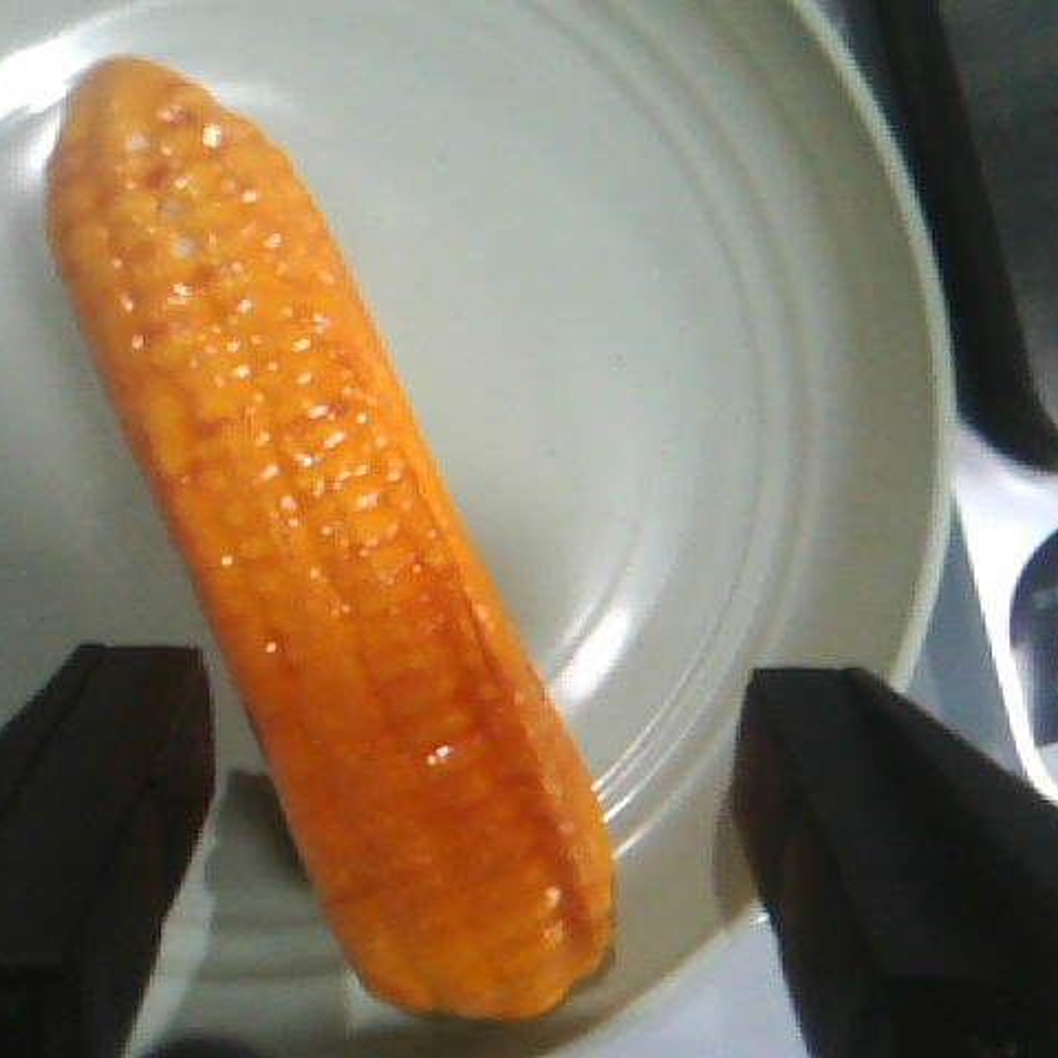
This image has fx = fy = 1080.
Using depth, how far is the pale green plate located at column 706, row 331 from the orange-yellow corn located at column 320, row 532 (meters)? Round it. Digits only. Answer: 0.08
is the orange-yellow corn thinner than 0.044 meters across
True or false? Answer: true
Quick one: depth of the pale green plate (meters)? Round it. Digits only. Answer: 0.18
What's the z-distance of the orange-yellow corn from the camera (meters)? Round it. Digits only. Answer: 0.13
